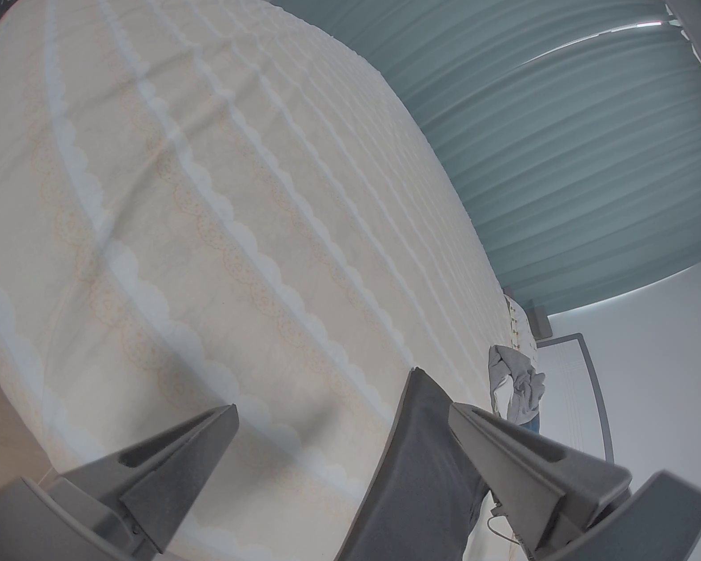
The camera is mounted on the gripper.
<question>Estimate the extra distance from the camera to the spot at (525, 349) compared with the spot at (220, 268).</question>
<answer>Approx. 834 millimetres.</answer>
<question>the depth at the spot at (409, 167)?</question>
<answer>Approx. 554 millimetres.</answer>
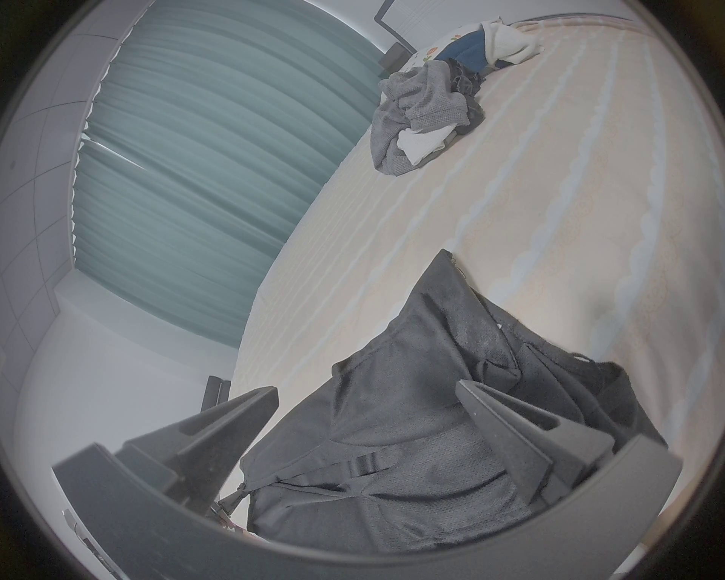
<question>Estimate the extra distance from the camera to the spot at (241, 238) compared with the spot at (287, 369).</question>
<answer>Approx. 1101 millimetres.</answer>
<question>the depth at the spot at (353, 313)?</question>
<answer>Approx. 269 millimetres.</answer>
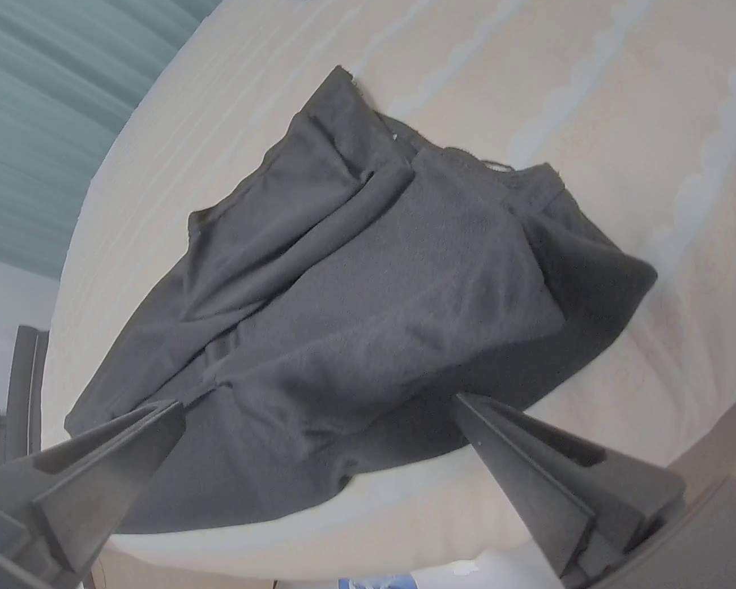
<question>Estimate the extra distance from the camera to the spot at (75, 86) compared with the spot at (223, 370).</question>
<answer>Approx. 585 millimetres.</answer>
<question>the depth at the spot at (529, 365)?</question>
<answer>Approx. 97 millimetres.</answer>
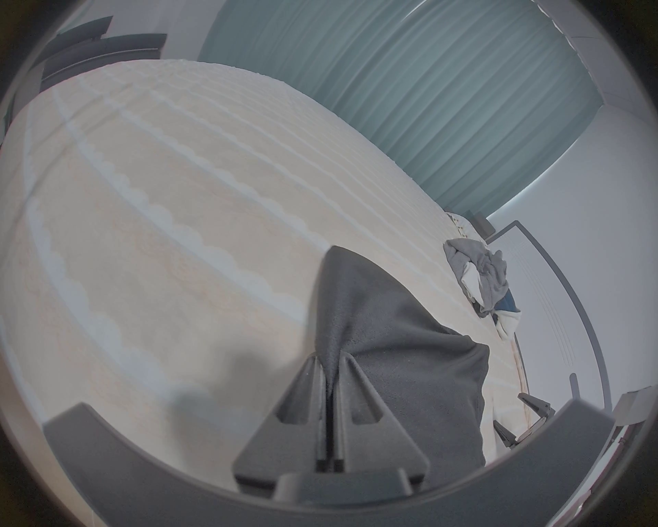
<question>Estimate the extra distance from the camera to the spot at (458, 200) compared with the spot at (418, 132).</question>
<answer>Approx. 268 millimetres.</answer>
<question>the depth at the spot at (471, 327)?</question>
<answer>Approx. 313 millimetres.</answer>
